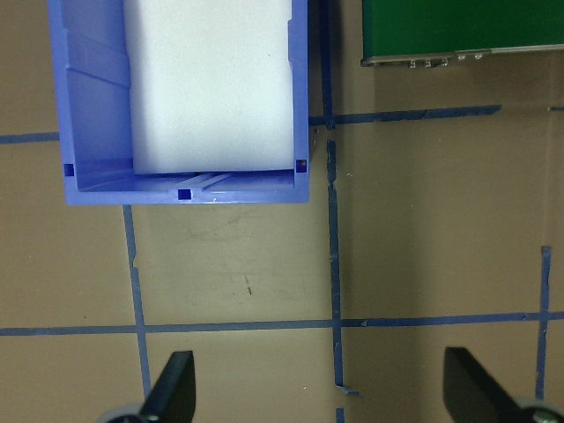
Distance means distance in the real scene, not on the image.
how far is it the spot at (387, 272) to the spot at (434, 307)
About 70 millimetres.
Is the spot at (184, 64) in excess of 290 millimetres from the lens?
Yes.
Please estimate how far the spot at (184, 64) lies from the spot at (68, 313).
About 341 millimetres.
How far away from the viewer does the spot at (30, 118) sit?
About 475 millimetres.
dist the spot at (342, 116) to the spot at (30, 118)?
About 361 millimetres.
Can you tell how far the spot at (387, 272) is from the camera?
About 481 millimetres.
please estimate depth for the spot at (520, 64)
About 433 millimetres.
